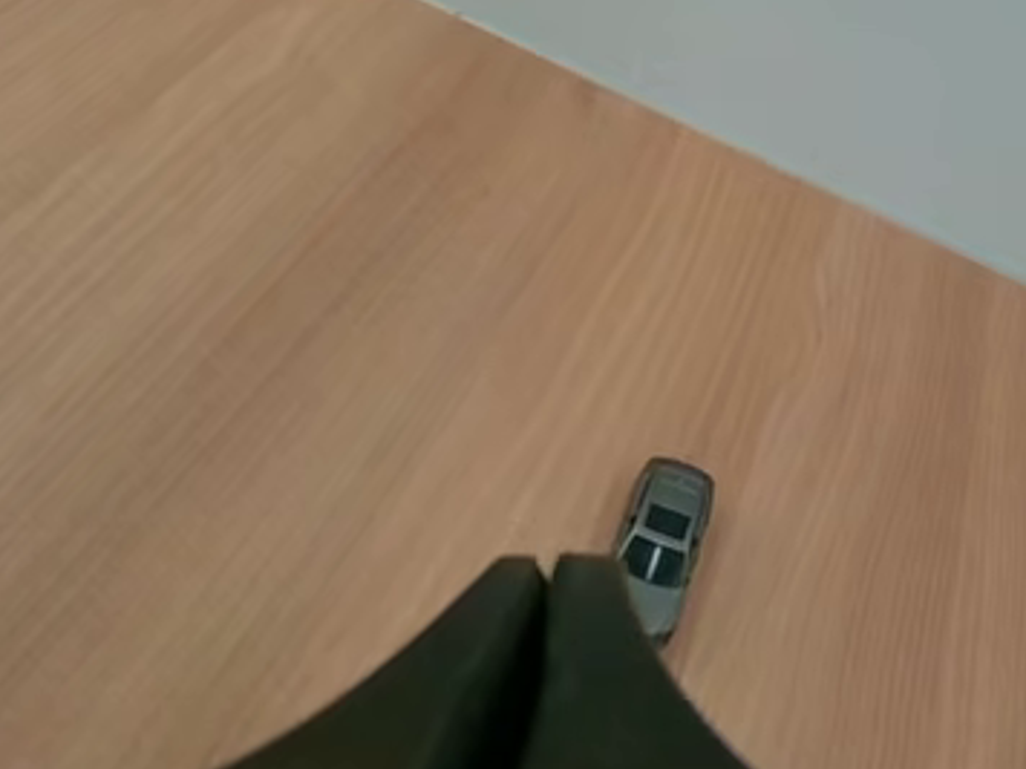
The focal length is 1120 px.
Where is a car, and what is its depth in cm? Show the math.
Position in the image: (670, 502)
Edges: (618, 535), (695, 561)
Span in the image = sqrt((695 - 618)^2 + (561 - 535)^2) = 81 px
True span: about 2.5 cm
Depth = focal length * true span / span in the image = 1120 * 2.5 / 81 = 34.6 cm
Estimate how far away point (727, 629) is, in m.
0.359
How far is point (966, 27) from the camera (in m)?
0.464
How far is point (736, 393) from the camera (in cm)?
43.0
